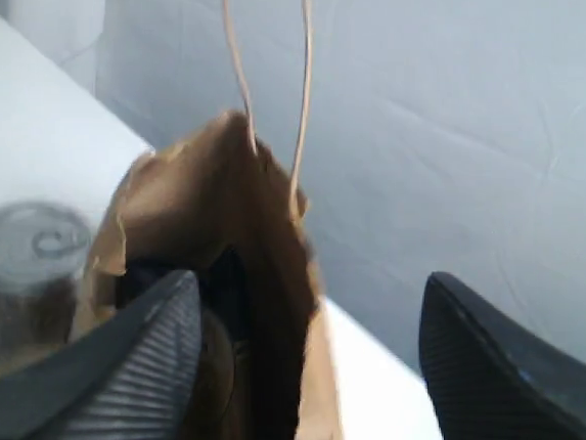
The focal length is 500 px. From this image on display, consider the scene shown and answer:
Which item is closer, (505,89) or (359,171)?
(505,89)

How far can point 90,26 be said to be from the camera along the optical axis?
3.189ft

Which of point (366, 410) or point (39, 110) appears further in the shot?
point (39, 110)

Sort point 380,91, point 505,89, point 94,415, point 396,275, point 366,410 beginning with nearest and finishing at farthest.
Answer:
1. point 94,415
2. point 366,410
3. point 505,89
4. point 380,91
5. point 396,275

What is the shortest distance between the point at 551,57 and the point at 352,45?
0.258 meters

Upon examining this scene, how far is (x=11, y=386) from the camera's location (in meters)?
0.070

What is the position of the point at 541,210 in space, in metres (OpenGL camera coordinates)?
(0.320, 0.013, -0.647)

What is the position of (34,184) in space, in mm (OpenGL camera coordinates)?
(-279, 39, -554)

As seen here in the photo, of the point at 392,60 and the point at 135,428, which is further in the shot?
the point at 392,60

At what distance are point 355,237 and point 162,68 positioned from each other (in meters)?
0.491

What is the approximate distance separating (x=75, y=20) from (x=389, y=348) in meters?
0.825

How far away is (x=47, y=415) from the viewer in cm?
6.0

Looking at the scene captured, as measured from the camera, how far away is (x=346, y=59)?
71.5 cm

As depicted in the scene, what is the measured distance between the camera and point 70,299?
0.346 meters

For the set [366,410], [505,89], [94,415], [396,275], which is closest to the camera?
[94,415]

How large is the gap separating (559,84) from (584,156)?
91mm

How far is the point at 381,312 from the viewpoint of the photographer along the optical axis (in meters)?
0.851

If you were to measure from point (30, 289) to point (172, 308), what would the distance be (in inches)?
10.48

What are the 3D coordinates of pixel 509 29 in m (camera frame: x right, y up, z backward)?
(0.256, 0.226, -0.584)

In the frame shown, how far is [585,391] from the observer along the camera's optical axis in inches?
2.70

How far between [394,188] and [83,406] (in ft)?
2.339

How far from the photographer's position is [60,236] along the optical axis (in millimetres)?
355

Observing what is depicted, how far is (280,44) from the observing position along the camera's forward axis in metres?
0.779
